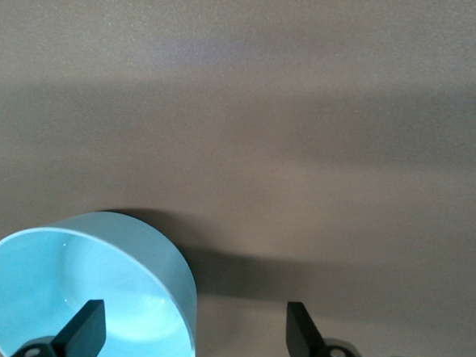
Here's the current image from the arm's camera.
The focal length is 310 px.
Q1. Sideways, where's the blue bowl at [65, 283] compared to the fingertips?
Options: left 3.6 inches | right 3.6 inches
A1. left 3.6 inches

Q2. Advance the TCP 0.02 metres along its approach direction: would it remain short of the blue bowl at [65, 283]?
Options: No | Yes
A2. Yes

